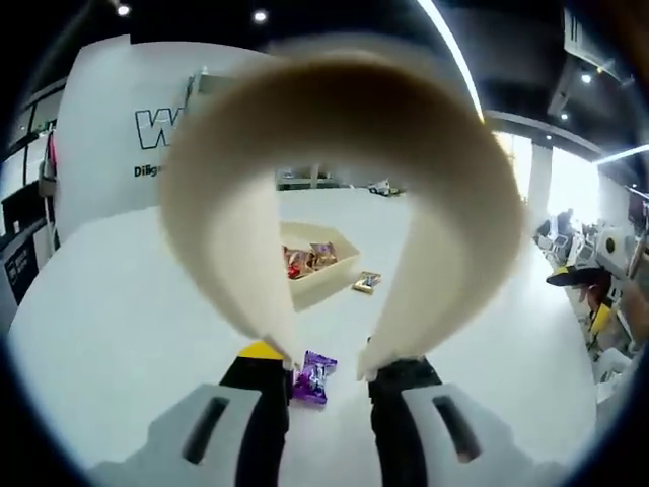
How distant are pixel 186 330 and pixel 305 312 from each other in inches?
4.92

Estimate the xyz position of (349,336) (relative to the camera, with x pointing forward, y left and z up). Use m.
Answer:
(0.184, -0.019, -0.085)

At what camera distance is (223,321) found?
0.18 meters

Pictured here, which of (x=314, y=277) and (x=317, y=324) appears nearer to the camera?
(x=317, y=324)

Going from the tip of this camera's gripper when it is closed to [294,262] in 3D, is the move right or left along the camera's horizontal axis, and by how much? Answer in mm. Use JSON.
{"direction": "left", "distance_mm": 39}

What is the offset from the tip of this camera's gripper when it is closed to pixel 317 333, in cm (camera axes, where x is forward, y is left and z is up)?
(6.2, 0.8, -3.2)

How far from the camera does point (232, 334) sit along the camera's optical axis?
17.0 cm

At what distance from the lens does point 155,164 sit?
1559 mm

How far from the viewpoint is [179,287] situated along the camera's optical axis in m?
0.22

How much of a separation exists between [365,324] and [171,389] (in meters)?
0.19

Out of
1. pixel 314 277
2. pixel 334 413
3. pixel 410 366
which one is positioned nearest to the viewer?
pixel 410 366

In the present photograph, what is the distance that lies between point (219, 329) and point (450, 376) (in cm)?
21.2

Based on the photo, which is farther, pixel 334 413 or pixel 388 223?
pixel 388 223

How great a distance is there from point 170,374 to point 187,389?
0.02m

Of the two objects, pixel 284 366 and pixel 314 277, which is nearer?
pixel 284 366

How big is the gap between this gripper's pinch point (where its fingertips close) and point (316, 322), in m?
0.08

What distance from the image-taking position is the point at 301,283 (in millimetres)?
211

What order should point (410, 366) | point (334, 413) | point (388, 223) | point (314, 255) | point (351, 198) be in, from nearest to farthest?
1. point (410, 366)
2. point (334, 413)
3. point (314, 255)
4. point (388, 223)
5. point (351, 198)

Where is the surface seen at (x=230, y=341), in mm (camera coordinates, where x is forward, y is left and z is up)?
(161, 87, -86)

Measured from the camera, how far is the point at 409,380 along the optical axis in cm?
6.1

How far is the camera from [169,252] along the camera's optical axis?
0.30 m

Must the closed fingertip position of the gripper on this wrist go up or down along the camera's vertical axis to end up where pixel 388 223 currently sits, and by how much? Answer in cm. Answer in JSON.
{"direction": "up", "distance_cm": 10.7}

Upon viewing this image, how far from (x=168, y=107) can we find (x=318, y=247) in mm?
2473

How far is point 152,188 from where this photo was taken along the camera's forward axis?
1.61 meters

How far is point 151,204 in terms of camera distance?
1.65 metres

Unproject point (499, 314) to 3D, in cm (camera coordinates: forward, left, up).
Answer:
(20.6, -22.6, -9.3)

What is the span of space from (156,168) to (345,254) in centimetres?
236.1
